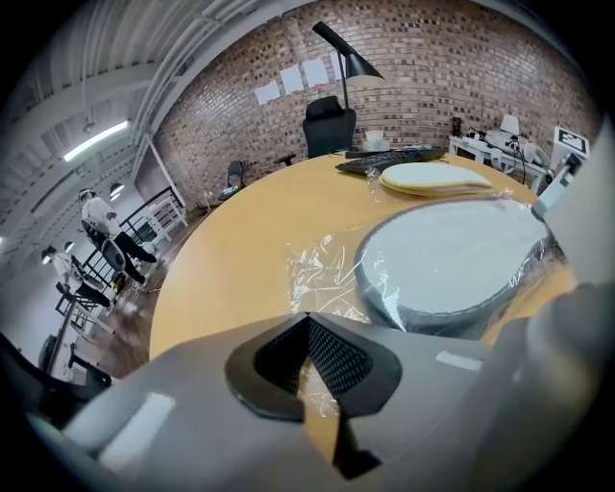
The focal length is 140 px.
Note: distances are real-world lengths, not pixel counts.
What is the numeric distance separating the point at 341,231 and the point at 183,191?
4.697 m

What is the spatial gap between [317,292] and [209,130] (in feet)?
9.655

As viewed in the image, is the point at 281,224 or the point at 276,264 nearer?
the point at 276,264

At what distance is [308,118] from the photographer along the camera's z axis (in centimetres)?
108.4

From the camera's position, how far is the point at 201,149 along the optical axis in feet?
6.635

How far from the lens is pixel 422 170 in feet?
0.706

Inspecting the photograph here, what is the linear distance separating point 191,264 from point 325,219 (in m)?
0.252

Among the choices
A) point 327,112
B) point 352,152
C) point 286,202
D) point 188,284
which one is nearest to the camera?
point 188,284

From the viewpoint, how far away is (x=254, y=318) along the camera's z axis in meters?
0.126

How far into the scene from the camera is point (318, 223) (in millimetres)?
217

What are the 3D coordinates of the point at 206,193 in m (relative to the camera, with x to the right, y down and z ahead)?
(-2.298, -1.160, 2.828)

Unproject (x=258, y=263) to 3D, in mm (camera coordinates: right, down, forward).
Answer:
(-64, 26, 183)

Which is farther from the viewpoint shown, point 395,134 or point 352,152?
point 395,134

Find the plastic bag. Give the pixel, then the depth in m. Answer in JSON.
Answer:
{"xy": [323, 275], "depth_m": 0.145}

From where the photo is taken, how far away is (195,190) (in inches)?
113.95

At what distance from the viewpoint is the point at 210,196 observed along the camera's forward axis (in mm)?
2840

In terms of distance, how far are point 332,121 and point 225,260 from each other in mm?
1403

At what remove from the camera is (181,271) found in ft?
0.718
